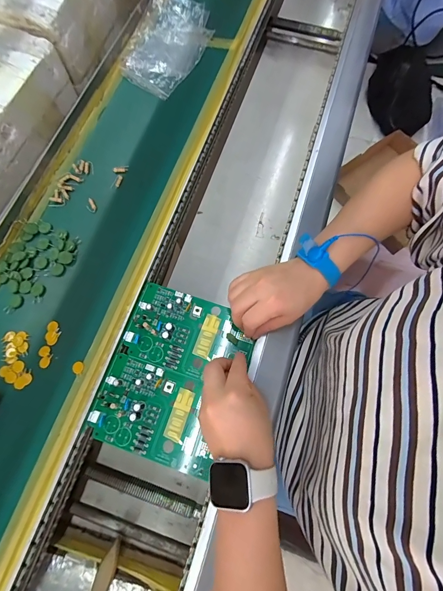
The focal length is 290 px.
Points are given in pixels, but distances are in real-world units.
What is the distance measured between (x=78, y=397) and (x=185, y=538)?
0.24 m

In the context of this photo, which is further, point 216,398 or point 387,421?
point 216,398

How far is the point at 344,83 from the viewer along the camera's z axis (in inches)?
18.06

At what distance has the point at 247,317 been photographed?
32.8 cm

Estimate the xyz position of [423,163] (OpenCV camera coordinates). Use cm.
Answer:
(22.4, -14.7, 31.9)

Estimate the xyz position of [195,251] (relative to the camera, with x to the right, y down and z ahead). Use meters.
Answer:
(-0.044, -0.077, 0.511)

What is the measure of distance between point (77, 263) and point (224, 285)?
0.23 metres

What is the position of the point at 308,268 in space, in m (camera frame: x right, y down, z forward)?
(0.099, -0.031, 0.334)

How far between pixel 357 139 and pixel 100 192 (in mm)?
650

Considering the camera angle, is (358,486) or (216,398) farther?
(216,398)

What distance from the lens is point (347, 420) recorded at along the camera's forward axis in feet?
0.84

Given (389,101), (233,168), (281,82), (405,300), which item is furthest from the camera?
(389,101)

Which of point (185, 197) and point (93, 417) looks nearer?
point (93, 417)

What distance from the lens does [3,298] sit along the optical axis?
385 mm

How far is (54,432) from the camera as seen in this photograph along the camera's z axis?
33.0 centimetres

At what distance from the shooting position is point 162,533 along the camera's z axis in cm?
39.3

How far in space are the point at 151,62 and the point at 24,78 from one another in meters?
0.20

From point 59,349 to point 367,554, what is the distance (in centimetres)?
35.8

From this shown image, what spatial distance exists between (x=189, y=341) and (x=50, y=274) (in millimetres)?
206

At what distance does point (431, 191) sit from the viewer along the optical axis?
0.30 meters

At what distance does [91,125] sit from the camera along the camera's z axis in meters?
0.46

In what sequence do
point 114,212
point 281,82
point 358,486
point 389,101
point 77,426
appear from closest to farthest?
point 358,486, point 77,426, point 114,212, point 281,82, point 389,101

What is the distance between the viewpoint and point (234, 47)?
1.596 ft
